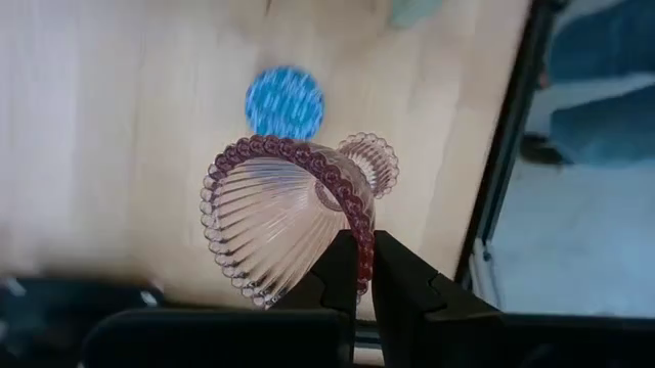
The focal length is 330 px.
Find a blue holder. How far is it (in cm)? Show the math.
Pixel: (285, 102)
Edge pixels: (246, 102), (323, 102)
Size in the image = 323 − 246 = 77 px
True size ≈ 6.0 cm
Depth = focal length × true size ÷ size in the image = 330 × 6.0 ÷ 77 = 25.7 cm
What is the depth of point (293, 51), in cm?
28.7
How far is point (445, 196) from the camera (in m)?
0.339
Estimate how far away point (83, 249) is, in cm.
29.3
